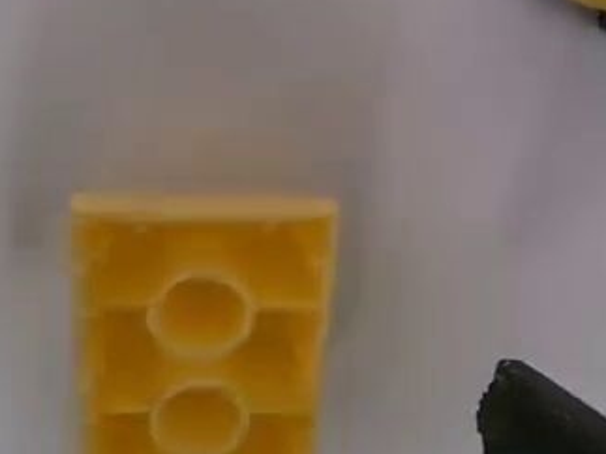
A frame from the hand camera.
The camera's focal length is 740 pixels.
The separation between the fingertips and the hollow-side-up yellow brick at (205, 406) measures 0.002 m.
